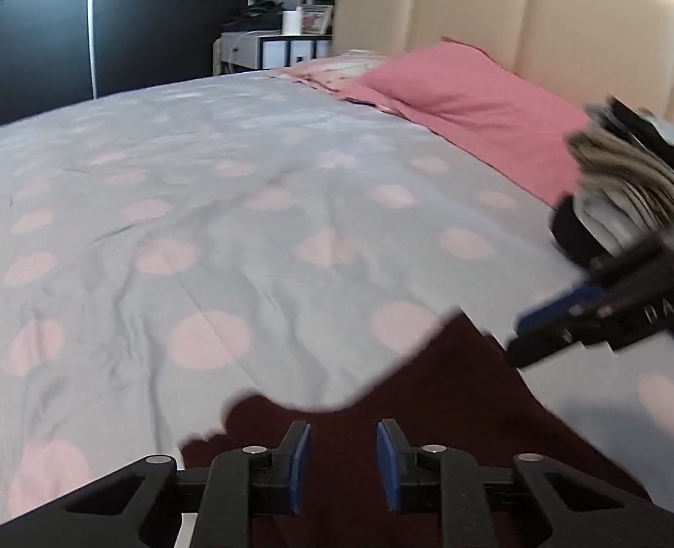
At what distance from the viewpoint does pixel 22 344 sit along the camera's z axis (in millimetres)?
330

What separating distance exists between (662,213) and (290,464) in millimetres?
464

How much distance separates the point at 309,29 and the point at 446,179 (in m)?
1.435

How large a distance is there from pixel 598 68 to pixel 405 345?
99.5 centimetres

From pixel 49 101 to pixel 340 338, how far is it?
7.522 feet

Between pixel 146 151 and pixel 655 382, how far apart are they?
865mm

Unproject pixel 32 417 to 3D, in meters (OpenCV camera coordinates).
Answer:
(-0.238, 0.103, 0.268)

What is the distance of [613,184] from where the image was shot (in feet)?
1.341

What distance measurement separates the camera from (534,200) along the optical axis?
677mm

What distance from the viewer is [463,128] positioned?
89.6 centimetres

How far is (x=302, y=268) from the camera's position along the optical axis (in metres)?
0.457

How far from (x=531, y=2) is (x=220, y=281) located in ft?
3.772

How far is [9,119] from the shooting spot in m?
1.718

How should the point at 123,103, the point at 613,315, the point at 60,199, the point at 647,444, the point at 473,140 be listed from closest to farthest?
the point at 613,315 → the point at 647,444 → the point at 60,199 → the point at 473,140 → the point at 123,103

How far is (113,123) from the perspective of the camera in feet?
3.121

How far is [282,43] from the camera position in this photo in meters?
1.681

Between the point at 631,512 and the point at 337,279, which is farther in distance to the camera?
the point at 337,279

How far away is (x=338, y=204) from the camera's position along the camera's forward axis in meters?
0.587

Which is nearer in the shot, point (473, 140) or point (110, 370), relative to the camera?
point (110, 370)

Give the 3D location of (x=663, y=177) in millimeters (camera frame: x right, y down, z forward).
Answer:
(338, -113, 361)

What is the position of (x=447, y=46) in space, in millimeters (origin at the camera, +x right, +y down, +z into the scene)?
(305, -653, 1106)

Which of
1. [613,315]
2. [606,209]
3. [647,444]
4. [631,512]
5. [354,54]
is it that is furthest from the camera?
[354,54]
